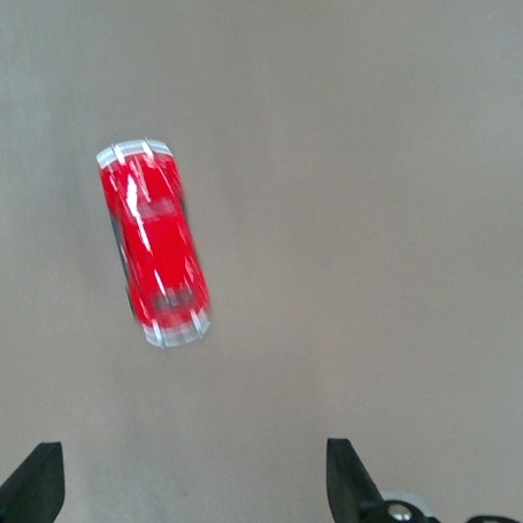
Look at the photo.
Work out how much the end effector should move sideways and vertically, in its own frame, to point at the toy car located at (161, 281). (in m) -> Move 0.021 m to the left and 0.057 m up.
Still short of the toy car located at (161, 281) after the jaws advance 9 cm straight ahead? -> no
